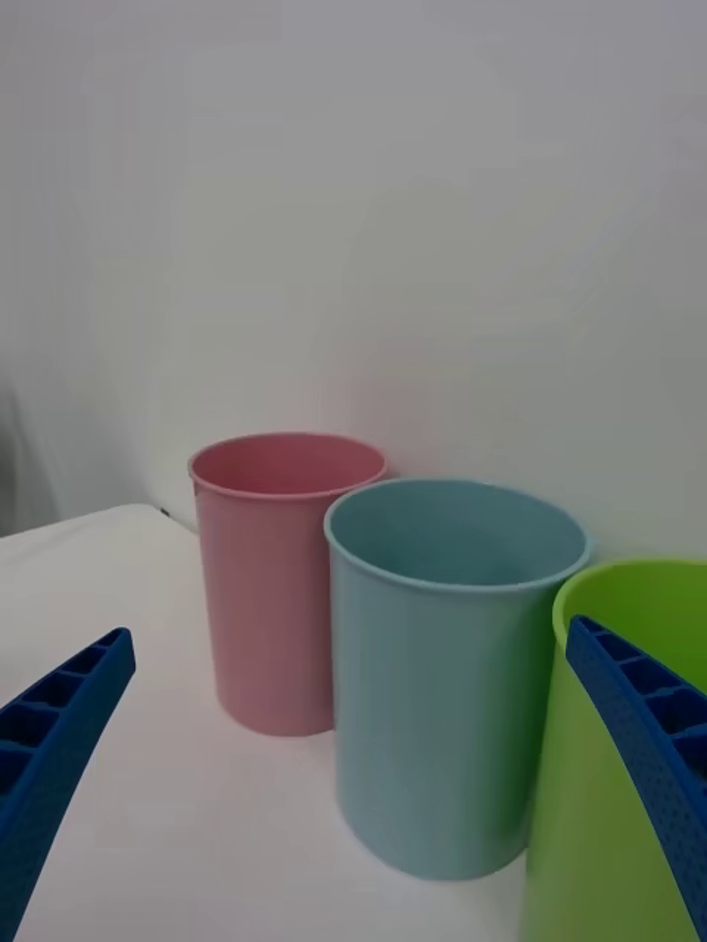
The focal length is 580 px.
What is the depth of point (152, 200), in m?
0.722
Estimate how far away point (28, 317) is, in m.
1.194
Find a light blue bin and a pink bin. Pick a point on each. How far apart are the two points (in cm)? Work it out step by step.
Light blue bin: pixel (442, 626), depth ~ 30.3 cm
Pink bin: pixel (264, 548), depth ~ 42.2 cm
Gap across the image ~ 11.3 cm
Depth gap = 42.2 - 30.3 = 11.9 cm
Total distance = sqrt(gap across the image**2 + depth gap**2) = sqrt(11.3**2 + 11.9**2) = 16.4 cm
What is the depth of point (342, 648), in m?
0.360
